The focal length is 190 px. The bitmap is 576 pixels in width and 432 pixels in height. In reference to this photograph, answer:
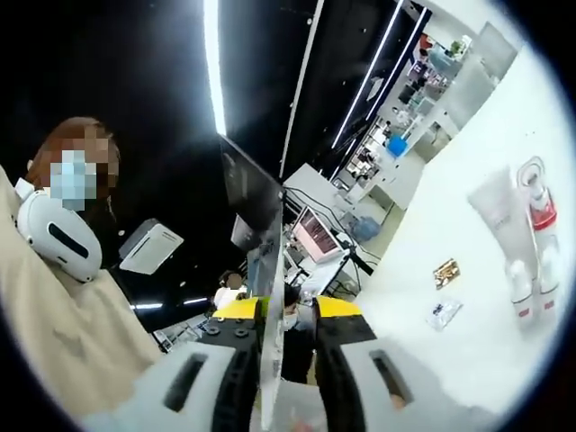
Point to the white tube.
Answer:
(497, 216)

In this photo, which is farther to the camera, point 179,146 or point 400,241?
point 179,146

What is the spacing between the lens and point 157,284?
11.239 ft

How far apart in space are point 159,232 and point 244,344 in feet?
9.186

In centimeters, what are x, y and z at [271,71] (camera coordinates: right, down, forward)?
(-19.9, -189.3, 195.9)

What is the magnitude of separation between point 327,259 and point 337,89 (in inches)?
154.40

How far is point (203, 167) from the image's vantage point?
8.056 feet

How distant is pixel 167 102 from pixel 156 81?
29.0 cm

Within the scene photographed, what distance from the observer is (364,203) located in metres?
3.612

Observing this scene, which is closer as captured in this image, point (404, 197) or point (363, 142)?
point (404, 197)

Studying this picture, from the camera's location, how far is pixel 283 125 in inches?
123.29

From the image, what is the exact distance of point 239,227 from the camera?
5.519 feet

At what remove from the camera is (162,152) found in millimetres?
1757

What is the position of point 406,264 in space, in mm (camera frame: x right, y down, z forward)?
(359, 146, 472)

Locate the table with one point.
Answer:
[504,135]

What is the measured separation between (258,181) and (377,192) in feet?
11.425

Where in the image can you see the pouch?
(445, 274)

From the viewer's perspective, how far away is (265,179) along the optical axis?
1.958 feet

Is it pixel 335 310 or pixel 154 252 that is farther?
pixel 154 252

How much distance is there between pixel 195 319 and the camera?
15.107ft
